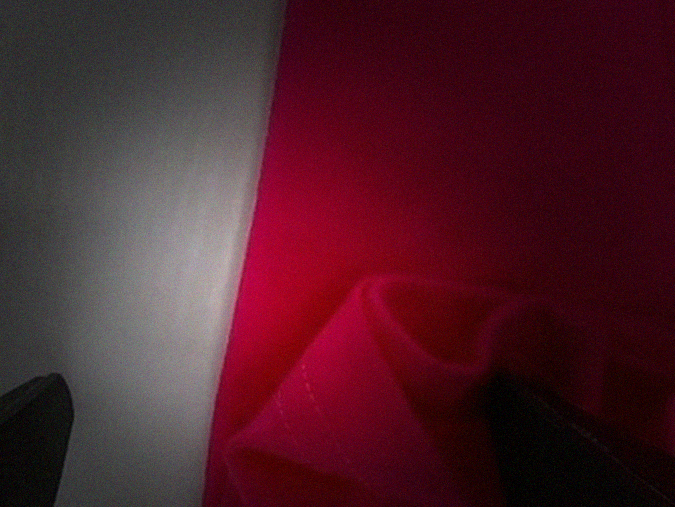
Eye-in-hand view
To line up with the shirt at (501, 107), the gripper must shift right.
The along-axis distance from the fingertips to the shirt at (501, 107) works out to 0.032 m.
